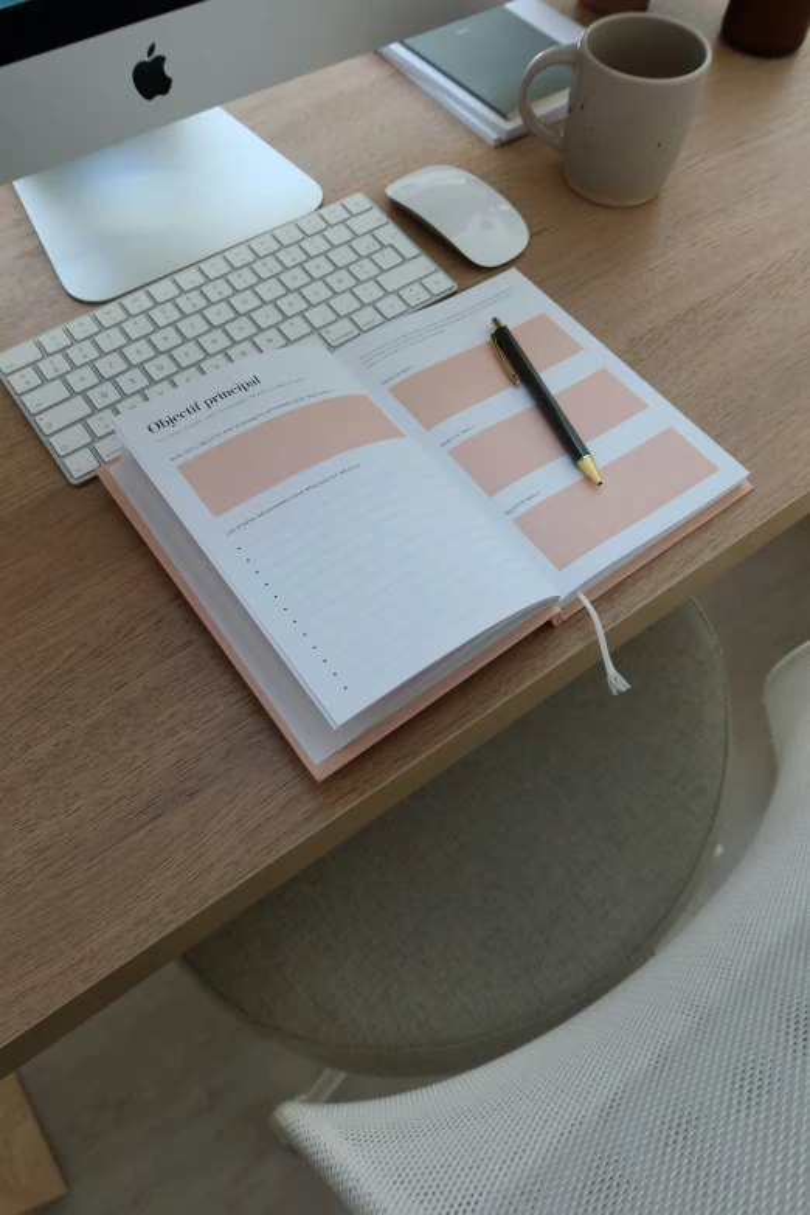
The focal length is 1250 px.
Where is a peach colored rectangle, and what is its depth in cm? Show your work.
Pixel: (284, 449)
Edges: (191, 486), (380, 410)
Apparent size = √((380 - 191)² + (486 - 410)²) = 204 px
Physical size ≈ 11.3 cm
Depth = focal length × physical size / apparent size = 1250 × 11.3 / 204 = 69.2 cm
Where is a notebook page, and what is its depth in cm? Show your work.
Pixel: (328, 523)
Edges: (176, 390), (467, 641)
Apparent size = √((467 - 176)² + (641 - 390)²) = 384 px
Physical size ≈ 20.7 cm
Depth = focal length × physical size / apparent size = 1250 × 20.7 / 384 = 67.4 cm
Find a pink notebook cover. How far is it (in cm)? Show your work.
Pixel: (429, 694)
Edges: (219, 643), (750, 489)
Apparent size = √((750 - 219)² + (643 - 489)²) = 553 px
Physical size ≈ 28.5 cm
Depth = focal length × physical size / apparent size = 1250 × 28.5 / 553 = 64.4 cm
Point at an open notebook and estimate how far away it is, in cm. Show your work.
Pixel: (404, 503)
Edges: (166, 564), (697, 429)
Apparent size = √((697 - 166)² + (564 - 429)²) = 548 px
Physical size ≈ 30.4 cm
Depth = focal length × physical size / apparent size = 1250 × 30.4 / 548 = 69.3 cm
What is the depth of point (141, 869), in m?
0.617
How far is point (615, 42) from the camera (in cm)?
85.5
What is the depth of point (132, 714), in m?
0.661
